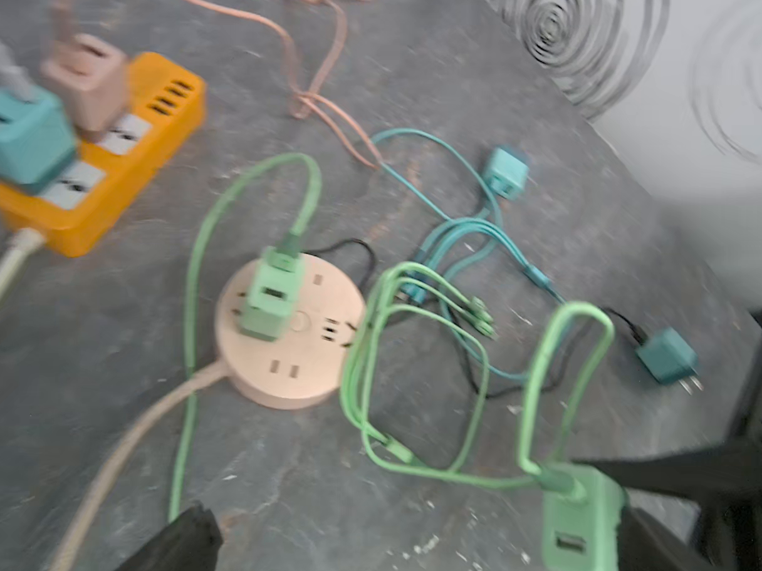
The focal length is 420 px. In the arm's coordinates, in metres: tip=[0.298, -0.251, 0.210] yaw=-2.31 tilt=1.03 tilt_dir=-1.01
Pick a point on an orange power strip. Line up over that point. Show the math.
Orange power strip: at (96, 188)
Spot straight below the gripper: (280, 535)
Error right in the image ≈ -0.145 m
Error up in the image ≈ 0.184 m
Image right, in the arm's axes = (cos(yaw), sin(yaw)) = (cos(-2.31), sin(-2.31)) = (-0.674, -0.739)
Image up, in the arm's axes = (-sin(yaw), cos(yaw)) = (0.739, -0.674)
Move = error right × image right + error up × image up = -0.145 × (-0.674, -0.739) + 0.184 × (0.739, -0.674) = (0.234, -0.017) m
Target = tip + move = (0.298, -0.251) + (0.234, -0.017) = (0.532, -0.268) m
Distance to move = √(0.234² + (-0.017)²) = 0.235 m
Lined up before moving (within 0.02 m)? 0.235 ≥ 0.02, so no
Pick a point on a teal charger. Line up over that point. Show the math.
Teal charger: at (17, 133)
Spot straight below the gripper: (280, 535)
Error right in the image ≈ -0.170 m
Error up in the image ≈ 0.174 m
Image right, in the arm's axes = (cos(yaw), sin(yaw)) = (cos(-2.31), sin(-2.31)) = (-0.674, -0.739)
Image up, in the arm's axes = (-sin(yaw), cos(yaw)) = (0.739, -0.674)
Move = error right × image right + error up × image up = -0.170 × (-0.674, -0.739) + 0.174 × (0.739, -0.674) = (0.243, 0.008) m
Target = tip + move = (0.298, -0.251) + (0.243, 0.008) = (0.541, -0.243) m
Distance to move = √(0.243² + 0.008²) = 0.243 m
Lined up before moving (within 0.02 m)? 0.243 ≥ 0.02, so no
